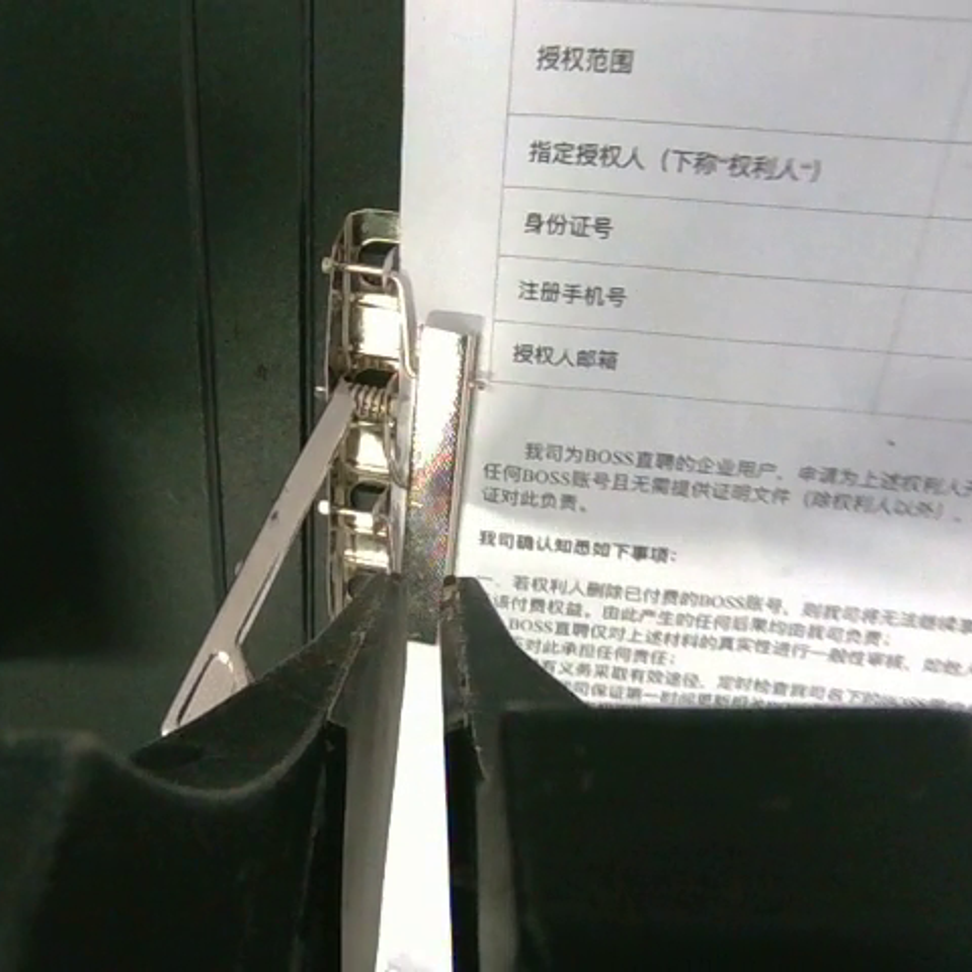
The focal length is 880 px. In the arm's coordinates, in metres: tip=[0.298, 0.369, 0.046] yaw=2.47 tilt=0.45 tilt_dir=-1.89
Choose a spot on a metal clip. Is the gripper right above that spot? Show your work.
Metal clip: pixel (369, 385)
Going straight down, the gripper lands at: (449, 523)
Error right in the image ≈ -0.015 m
Error up in the image ≈ 0.027 m
Image right, in the arm's axes = (cos(yaw), sin(yaw)) = (cos(2.47), sin(2.47)) = (-0.783, 0.622)
Image up, in the arm's axes = (-sin(yaw), cos(yaw)) = (-0.622, -0.783)
Move = error right × image right + error up × image up = -0.015 × (-0.783, 0.622) + 0.027 × (-0.622, -0.783) = (-0.005, -0.030) m
Target = tip + move = (0.298, 0.369) + (-0.005, -0.030) = (0.293, 0.339) m
Distance to move = √((-0.005)² + (-0.030)²) = 0.030 m
Lined up (within 0.02 m)? 0.030 ≥ 0.02, so no
